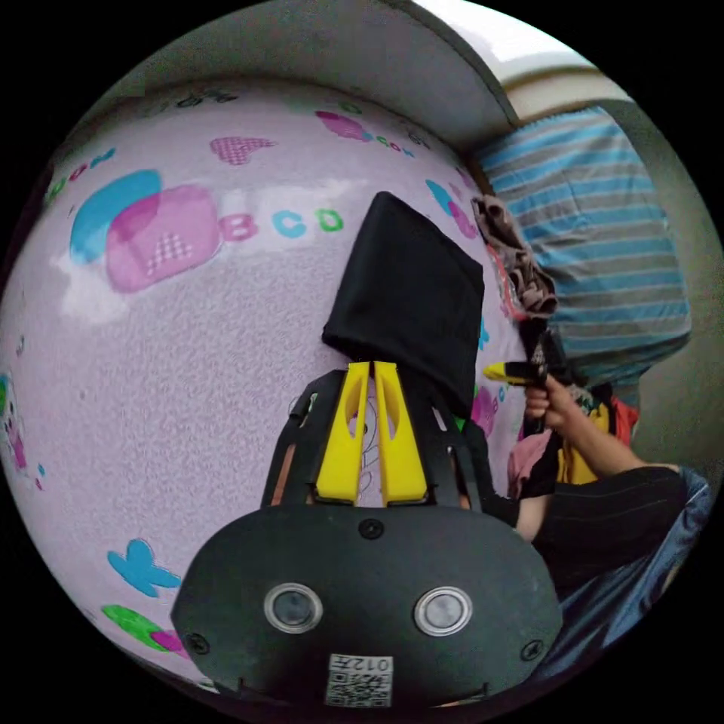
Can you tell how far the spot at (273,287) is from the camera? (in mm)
about 193 millimetres

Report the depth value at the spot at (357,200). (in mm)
about 272 millimetres

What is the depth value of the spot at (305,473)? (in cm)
about 6.5 centimetres

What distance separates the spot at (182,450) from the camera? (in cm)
about 13.3 centimetres

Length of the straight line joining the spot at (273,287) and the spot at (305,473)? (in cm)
about 18.7 centimetres

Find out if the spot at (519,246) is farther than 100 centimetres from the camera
nope

